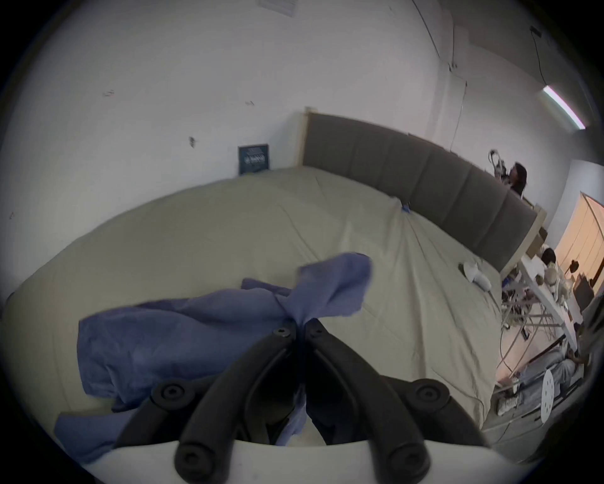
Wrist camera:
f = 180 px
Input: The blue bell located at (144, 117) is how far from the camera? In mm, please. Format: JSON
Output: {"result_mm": null}
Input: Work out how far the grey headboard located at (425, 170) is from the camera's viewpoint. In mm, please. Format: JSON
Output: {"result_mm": 520}
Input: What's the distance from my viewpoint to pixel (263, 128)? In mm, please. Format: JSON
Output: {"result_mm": 713}
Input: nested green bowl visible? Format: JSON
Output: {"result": false}
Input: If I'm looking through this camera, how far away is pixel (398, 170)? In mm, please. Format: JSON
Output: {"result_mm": 588}
